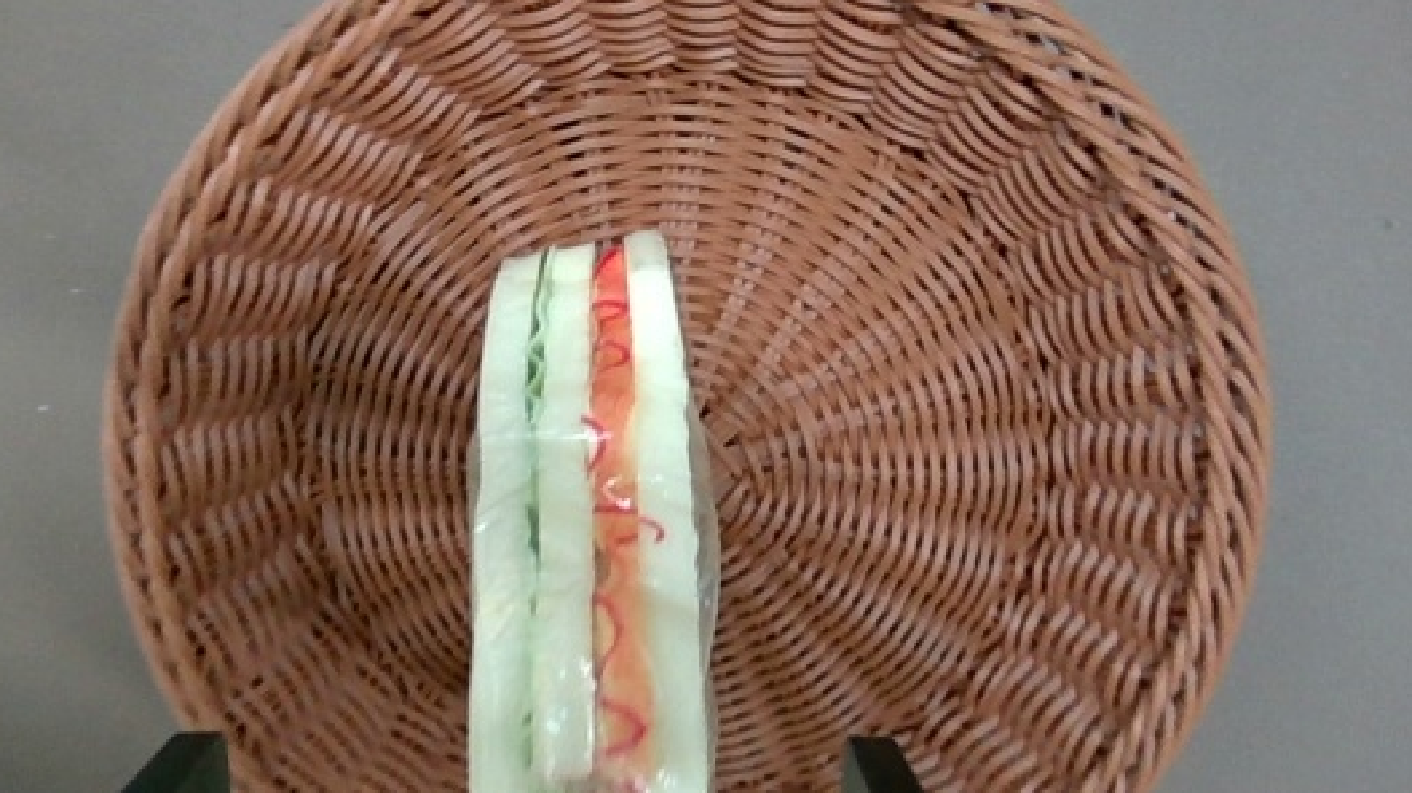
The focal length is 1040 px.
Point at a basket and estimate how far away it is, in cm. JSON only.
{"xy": [990, 435], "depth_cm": 29.7}
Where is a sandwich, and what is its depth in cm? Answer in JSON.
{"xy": [585, 566], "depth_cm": 22.4}
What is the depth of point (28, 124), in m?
0.309
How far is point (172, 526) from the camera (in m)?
0.277
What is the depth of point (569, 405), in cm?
24.6
